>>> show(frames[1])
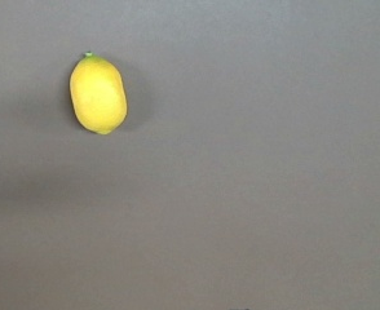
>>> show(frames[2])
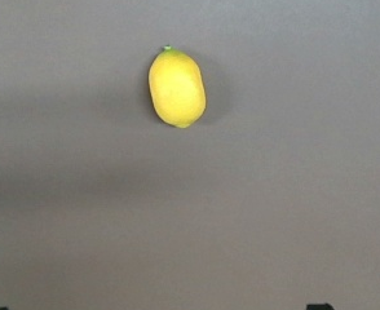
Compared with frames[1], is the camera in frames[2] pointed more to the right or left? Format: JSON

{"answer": "left"}

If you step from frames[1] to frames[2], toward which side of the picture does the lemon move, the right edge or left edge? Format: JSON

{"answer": "right edge"}

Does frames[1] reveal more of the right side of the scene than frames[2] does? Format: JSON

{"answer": "yes"}

